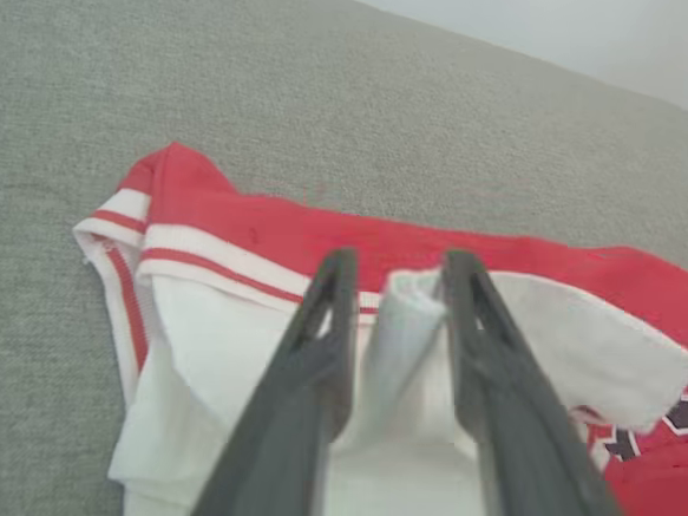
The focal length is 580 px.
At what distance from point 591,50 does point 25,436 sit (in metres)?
0.749

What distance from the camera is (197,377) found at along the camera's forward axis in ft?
0.483

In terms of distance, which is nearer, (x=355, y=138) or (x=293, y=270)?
(x=293, y=270)

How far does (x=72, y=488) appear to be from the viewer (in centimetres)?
13.8

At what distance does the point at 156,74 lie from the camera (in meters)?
0.235

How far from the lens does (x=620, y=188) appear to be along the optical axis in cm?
33.4

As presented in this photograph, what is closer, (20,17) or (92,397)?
(92,397)

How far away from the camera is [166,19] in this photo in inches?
10.51

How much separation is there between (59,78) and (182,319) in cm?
11.8

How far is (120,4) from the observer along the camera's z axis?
26.2cm

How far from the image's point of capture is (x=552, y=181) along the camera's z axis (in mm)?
307

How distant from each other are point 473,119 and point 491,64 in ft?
0.346

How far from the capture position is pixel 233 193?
0.637 ft

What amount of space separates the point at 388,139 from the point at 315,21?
11.1 centimetres

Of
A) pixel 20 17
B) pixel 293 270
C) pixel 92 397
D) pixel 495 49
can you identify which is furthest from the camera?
pixel 495 49

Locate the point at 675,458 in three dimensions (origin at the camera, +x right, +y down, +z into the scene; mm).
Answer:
(126, 76, 217)

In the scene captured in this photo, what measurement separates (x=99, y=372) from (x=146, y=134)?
0.094 m

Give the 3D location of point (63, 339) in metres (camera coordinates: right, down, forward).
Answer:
(-0.073, 0.021, 0.155)

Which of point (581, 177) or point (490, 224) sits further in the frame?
point (581, 177)

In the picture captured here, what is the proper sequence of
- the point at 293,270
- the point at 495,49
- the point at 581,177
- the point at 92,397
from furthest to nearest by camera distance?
the point at 495,49, the point at 581,177, the point at 293,270, the point at 92,397

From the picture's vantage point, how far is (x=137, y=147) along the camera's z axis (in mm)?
205

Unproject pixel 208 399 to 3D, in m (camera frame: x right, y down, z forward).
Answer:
(-0.033, 0.034, 0.145)

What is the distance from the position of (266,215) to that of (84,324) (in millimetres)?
63
